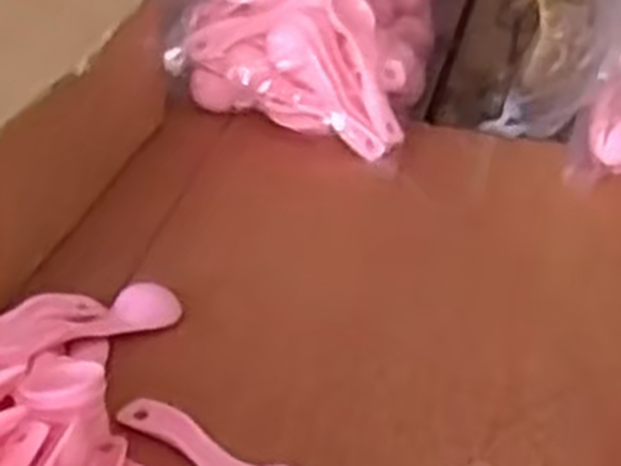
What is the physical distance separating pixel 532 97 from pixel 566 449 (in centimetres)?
34.5

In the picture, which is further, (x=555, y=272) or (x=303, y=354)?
(x=555, y=272)

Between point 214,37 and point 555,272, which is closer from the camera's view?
point 555,272

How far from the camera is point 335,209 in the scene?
0.750 m

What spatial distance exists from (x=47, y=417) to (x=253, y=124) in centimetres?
40.1

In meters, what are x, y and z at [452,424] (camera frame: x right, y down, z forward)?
(0.072, 0.097, 0.570)

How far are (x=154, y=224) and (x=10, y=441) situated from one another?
0.279 m

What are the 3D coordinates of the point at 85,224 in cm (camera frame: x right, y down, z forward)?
(-14.0, -0.5, 71.6)

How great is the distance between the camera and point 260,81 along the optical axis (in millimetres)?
821

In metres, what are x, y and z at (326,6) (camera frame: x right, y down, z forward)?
(0.012, -0.161, 0.822)

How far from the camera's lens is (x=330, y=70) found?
814 mm

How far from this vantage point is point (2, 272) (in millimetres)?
629

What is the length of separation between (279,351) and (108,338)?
9.2cm

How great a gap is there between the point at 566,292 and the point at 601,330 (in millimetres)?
39

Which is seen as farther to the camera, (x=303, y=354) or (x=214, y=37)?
(x=214, y=37)

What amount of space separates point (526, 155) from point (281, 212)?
186 mm

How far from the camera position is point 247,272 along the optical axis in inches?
26.76

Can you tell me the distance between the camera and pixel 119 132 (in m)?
0.771

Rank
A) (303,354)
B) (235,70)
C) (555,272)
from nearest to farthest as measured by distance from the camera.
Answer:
(303,354), (555,272), (235,70)

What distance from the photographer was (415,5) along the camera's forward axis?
3.146ft

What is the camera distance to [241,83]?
2.702ft

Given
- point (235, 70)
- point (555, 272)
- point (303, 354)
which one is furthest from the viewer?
point (235, 70)

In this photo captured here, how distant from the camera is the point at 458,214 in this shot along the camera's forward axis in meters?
0.745
